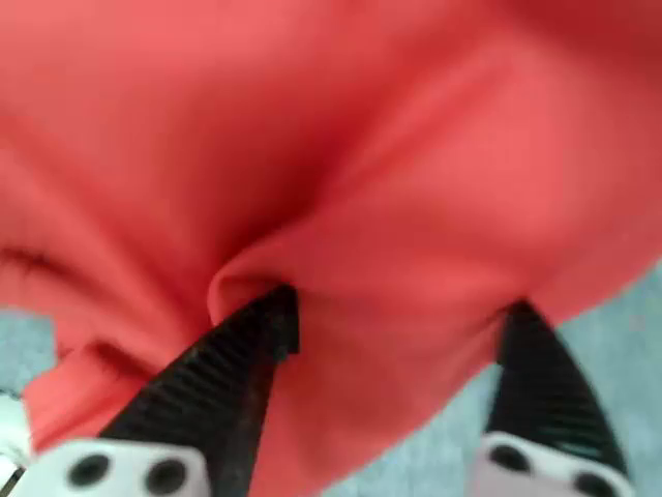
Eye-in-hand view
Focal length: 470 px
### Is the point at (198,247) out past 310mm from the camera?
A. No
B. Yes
A

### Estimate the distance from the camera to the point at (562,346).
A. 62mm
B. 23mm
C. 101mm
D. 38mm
C

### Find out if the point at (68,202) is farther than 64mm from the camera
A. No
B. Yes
B

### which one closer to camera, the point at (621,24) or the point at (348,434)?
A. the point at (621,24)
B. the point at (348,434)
A

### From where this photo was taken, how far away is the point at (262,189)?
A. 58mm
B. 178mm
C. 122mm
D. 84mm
C

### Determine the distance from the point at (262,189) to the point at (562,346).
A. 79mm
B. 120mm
A

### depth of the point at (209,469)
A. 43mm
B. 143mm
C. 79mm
C

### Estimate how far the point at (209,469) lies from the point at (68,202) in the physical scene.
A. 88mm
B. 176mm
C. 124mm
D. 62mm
A

